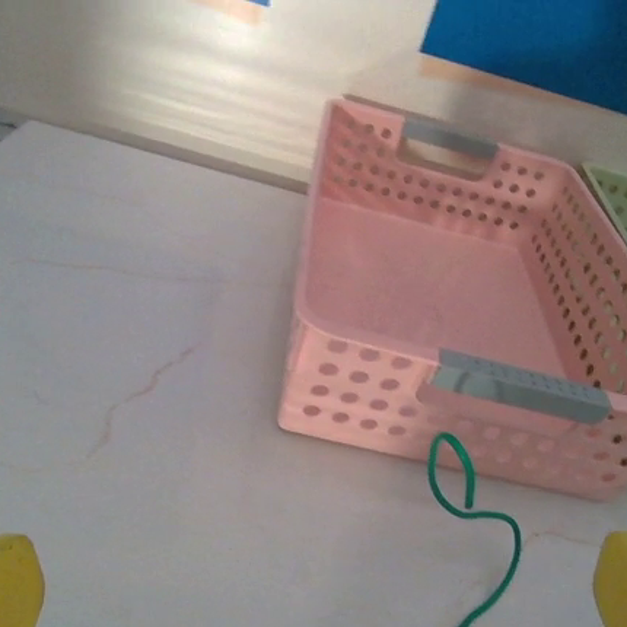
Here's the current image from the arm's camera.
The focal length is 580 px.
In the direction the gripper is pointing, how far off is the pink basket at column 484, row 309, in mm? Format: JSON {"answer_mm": 327}
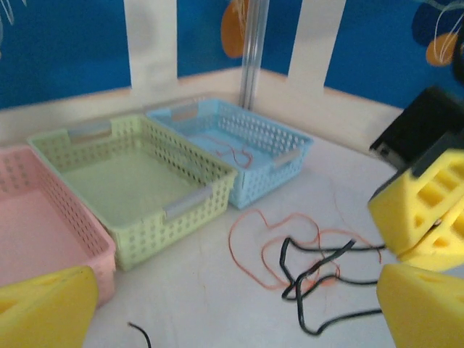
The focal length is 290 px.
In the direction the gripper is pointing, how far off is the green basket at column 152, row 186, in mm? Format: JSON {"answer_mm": 384}
